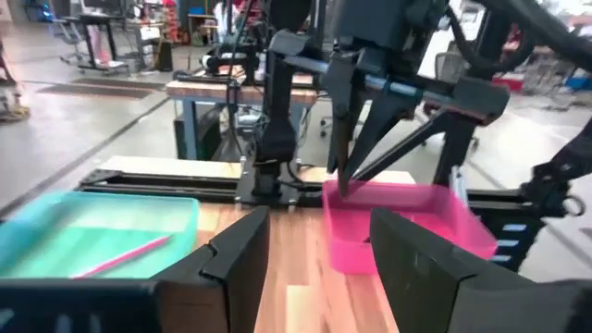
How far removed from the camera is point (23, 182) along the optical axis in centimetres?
227.4

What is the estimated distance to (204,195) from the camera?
2.061 ft

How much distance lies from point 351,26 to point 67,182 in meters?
2.772

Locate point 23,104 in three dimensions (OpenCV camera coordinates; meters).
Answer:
(-3.545, -0.844, 3.830)

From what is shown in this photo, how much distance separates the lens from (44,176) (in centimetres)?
237.3

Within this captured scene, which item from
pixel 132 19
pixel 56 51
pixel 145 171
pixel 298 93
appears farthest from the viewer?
pixel 56 51

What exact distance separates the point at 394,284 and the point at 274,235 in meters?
0.467

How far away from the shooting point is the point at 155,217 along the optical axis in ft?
1.798

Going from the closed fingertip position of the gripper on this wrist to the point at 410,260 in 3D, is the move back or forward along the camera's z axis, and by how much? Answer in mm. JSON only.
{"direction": "back", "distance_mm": 32}

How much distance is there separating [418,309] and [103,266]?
50.3 centimetres

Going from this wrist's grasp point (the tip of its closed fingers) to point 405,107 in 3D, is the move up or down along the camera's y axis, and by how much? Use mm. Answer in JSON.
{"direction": "up", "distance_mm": 73}

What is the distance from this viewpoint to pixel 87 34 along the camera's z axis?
4.883 metres

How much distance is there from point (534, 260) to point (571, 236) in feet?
1.689

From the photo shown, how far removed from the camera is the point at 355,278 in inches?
18.10

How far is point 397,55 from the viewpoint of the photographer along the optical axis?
25.5cm

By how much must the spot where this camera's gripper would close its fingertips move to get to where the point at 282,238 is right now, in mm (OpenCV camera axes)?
(-38, 104, 427)

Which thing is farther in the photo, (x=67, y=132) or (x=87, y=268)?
(x=67, y=132)

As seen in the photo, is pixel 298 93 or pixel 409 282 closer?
pixel 409 282

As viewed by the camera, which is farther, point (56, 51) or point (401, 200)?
point (56, 51)

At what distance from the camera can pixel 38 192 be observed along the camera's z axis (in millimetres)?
2162

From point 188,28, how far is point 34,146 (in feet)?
10.287

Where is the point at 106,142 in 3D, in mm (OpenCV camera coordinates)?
(-1914, -265, 2976)

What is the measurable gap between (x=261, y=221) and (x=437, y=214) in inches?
23.73

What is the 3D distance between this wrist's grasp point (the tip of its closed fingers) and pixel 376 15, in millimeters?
205

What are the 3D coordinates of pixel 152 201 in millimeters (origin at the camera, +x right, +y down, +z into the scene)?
(-261, 57, 533)

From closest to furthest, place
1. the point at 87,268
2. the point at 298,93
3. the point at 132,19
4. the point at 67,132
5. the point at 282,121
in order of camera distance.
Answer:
the point at 87,268 < the point at 282,121 < the point at 298,93 < the point at 67,132 < the point at 132,19

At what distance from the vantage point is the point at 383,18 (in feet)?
0.794
